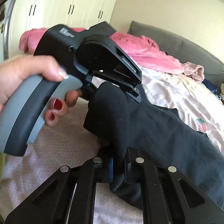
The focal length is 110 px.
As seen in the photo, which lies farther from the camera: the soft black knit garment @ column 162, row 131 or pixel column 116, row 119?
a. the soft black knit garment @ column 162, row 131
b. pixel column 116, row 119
a
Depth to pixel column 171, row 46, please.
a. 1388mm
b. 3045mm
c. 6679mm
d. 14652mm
a
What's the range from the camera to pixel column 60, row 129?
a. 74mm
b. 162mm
b
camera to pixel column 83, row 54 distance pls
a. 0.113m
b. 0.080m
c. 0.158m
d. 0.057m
b
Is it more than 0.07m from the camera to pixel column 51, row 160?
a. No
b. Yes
b
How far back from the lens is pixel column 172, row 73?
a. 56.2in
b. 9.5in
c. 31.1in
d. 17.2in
c
